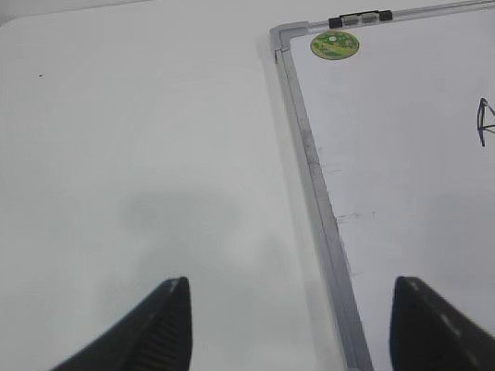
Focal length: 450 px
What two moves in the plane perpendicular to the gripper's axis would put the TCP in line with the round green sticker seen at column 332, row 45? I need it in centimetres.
5 cm right; 4 cm up
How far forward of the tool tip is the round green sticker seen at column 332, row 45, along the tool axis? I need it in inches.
17 in
